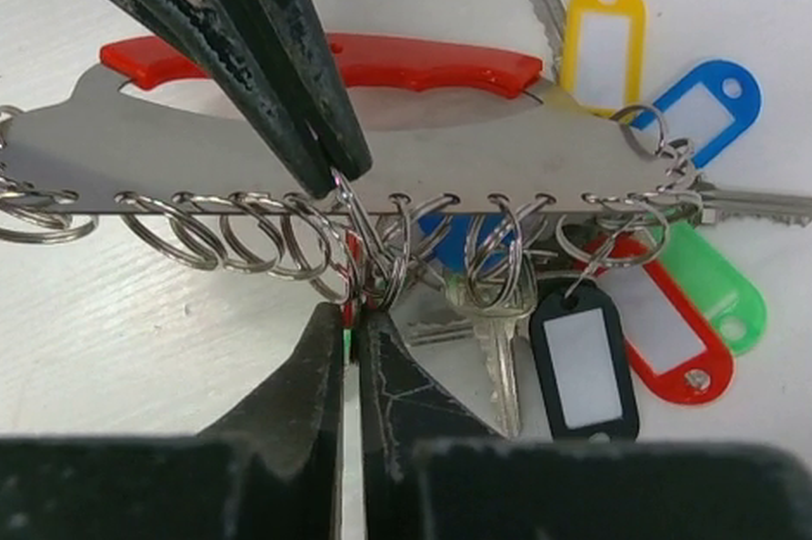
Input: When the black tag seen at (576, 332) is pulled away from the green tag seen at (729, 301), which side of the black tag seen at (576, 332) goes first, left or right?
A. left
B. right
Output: A.
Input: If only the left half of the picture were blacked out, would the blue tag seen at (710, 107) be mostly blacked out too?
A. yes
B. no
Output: B.
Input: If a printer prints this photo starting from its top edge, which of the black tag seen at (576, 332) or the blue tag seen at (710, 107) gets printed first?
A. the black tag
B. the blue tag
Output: B.
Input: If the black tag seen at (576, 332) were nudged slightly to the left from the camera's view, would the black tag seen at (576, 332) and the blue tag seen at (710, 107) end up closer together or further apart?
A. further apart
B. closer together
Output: A.
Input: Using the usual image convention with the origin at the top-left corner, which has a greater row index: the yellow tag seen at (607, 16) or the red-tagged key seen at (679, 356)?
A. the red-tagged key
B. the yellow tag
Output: A.
